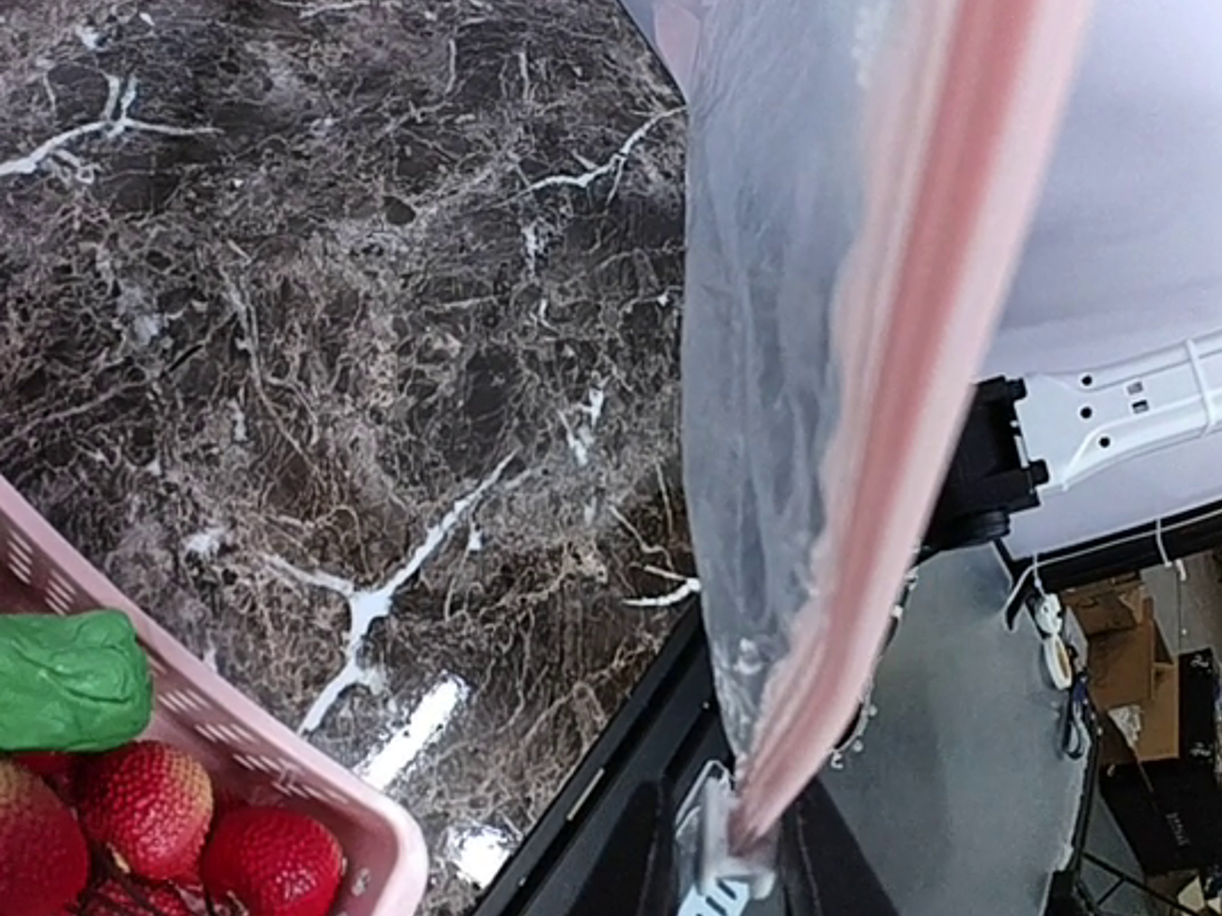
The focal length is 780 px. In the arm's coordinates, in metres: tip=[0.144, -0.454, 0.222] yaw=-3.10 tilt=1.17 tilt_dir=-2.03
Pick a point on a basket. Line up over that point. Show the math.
Basket: at (256, 757)
Going straight down, the gripper lands at: (355, 783)
Gap right in the picture ≈ -0.021 m
Gap up in the picture ≈ 0.003 m
Picture right, in the arm's axes = (cos(yaw), sin(yaw)) = (cos(-3.10), sin(-3.10)) = (-0.999, -0.042)
Picture up, in the arm's axes = (-sin(yaw), cos(yaw)) = (0.042, -0.999)
Move = gap right × picture right + gap up × picture up = -0.021 × (-0.999, -0.042) + 0.003 × (0.042, -0.999) = (0.021, -0.002) m
Goal = tip + move = (0.144, -0.454) + (0.021, -0.002) = (0.165, -0.456) m
Length of the move = √(0.021² + (-0.002)²) = 0.021 m
Lined up before the move (within 0.02 m)? 0.021 ≥ 0.02, so no
